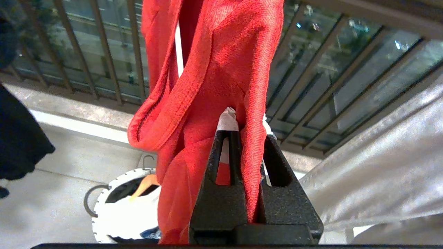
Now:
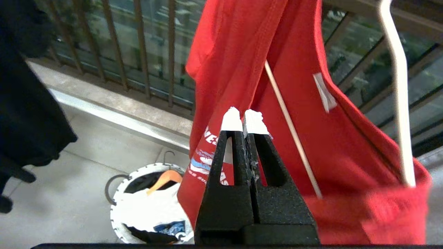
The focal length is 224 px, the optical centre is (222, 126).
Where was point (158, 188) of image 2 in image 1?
[140, 194]
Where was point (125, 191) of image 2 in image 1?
[106, 201]
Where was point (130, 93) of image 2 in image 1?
[101, 102]
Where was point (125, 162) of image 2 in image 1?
[103, 173]
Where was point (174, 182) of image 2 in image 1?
[156, 185]
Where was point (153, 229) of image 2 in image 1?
[140, 236]
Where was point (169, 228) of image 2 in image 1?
[155, 232]
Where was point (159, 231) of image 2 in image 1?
[145, 237]
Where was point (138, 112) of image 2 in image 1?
[112, 120]
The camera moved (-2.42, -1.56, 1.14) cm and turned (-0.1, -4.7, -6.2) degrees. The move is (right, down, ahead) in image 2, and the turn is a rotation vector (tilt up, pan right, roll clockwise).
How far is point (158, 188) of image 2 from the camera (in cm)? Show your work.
Same point in image 1: (140, 194)
Lens distortion: small
Without the rotation = (140, 194) rotated by (0.1, 4.7, 6.2) degrees = (154, 184)
Disparity in x = 154 - 158 = -4 px, too small to triangulate
Depth by eye: about 99.8 cm
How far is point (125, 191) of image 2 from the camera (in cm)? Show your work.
Same point in image 1: (106, 201)
Lens distortion: small
Without the rotation = (106, 201) rotated by (0.1, 4.7, 6.2) degrees = (121, 186)
Disparity in y = 186 - 191 = -5 px, too small to triangulate
Depth by eye: about 99.5 cm
